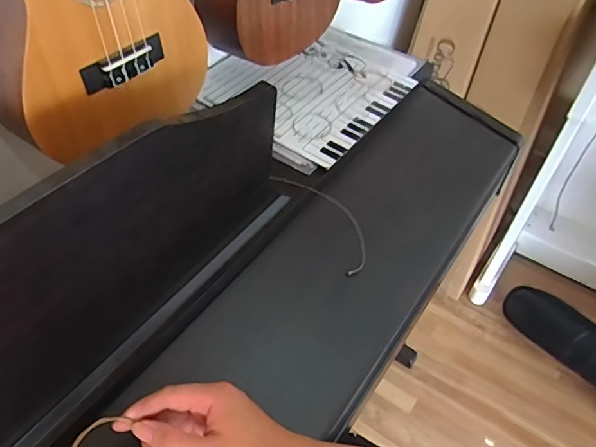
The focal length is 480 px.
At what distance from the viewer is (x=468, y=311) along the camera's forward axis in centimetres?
139.2

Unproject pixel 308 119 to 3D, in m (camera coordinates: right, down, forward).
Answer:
(0.015, -0.137, 0.649)

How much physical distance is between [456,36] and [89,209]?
1364 millimetres

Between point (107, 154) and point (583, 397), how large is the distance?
1.33 metres

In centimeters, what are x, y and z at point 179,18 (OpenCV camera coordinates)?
(-11.7, -20.0, 48.5)

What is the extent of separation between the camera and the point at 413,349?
128.5 centimetres

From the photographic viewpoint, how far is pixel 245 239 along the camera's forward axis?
0.53 m

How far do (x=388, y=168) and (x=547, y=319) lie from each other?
2.749ft

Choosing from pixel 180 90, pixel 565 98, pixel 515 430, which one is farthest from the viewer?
pixel 565 98

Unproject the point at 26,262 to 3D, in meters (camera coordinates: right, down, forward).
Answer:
(-0.179, 0.026, 0.316)

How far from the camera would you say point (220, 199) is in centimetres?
49.5

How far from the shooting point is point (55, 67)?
1.335 feet

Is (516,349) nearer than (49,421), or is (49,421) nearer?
(49,421)

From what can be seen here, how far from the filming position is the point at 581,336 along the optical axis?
116.5 cm

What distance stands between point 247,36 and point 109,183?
1.017 feet

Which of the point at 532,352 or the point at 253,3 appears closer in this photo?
the point at 253,3

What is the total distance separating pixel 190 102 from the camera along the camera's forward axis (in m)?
0.55

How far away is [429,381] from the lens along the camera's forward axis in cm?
122.8

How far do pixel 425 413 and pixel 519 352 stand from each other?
0.33 metres

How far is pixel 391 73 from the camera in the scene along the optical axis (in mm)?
747

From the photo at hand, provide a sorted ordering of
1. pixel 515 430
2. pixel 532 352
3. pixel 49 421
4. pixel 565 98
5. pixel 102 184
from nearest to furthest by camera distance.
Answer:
pixel 102 184 → pixel 49 421 → pixel 515 430 → pixel 532 352 → pixel 565 98

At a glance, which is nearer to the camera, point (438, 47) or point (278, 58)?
point (278, 58)

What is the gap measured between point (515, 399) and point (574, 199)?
2.127 ft
